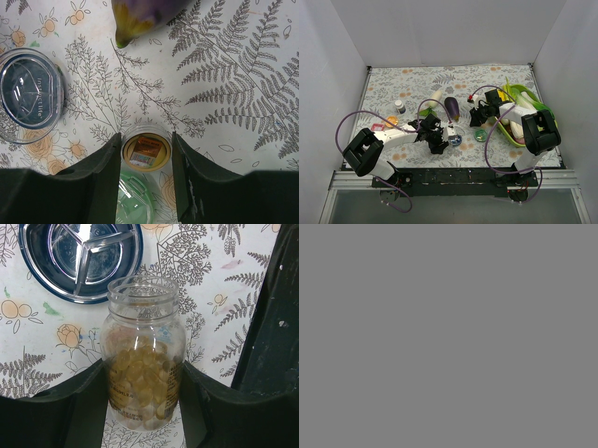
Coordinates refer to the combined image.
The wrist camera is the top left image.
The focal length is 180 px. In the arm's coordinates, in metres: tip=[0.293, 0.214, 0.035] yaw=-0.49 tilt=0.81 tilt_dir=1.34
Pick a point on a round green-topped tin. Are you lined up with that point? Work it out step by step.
Round green-topped tin: at (133, 200)
Where the gripper would land if lowered straight down: (147, 137)
Gap right in the image ~ -0.016 m
Gap up in the image ~ -0.062 m
Image right, in the arm's axes = (cos(yaw), sin(yaw)) = (cos(-0.49), sin(-0.49)) = (0.882, -0.471)
Image up, in the arm's axes = (-sin(yaw), cos(yaw)) = (0.471, 0.882)
Move = gap right * image right + gap up * image up = -0.016 * (0.882, -0.471) + (-0.062) * (0.471, 0.882) = (-0.043, -0.047) m
New position = tip + move = (0.293, 0.214) + (-0.043, -0.047) = (0.250, 0.167) m
Length of the move = sqrt((-0.043)**2 + (-0.047)**2) = 0.064 m
Lined up (within 0.02 m)? 0.064 >= 0.02, so no
